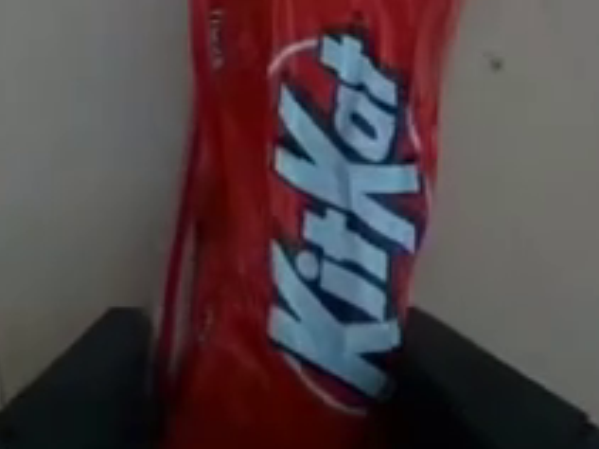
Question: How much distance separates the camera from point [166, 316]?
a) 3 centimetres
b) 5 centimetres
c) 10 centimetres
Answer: c

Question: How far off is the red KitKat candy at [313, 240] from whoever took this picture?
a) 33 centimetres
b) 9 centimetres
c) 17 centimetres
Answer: b

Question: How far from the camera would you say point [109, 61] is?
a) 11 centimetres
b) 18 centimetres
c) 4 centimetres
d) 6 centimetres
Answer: a

